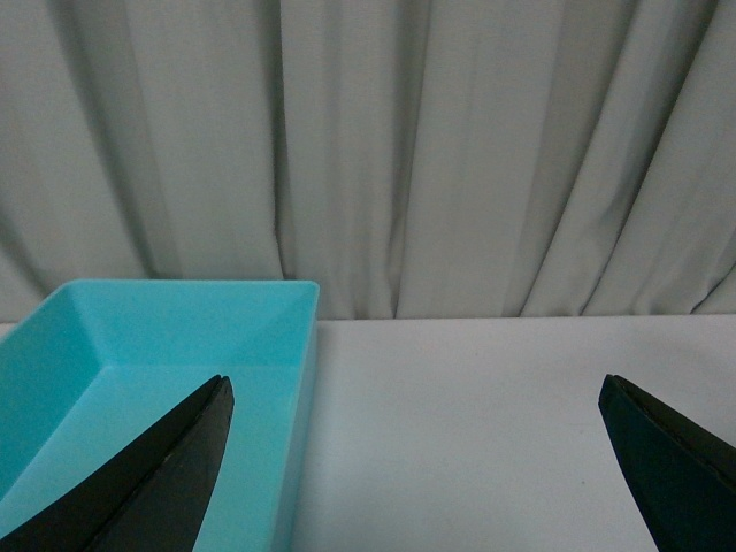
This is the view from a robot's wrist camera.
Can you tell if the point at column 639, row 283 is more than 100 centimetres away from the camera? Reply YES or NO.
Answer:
NO.
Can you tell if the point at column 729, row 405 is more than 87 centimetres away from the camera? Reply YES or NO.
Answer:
NO.
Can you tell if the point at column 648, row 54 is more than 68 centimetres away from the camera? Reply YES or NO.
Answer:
NO.
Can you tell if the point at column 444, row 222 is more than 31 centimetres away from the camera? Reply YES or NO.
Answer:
YES.
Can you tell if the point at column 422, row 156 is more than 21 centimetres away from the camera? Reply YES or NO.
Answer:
YES.
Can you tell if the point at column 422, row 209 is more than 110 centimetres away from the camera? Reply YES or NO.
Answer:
NO.
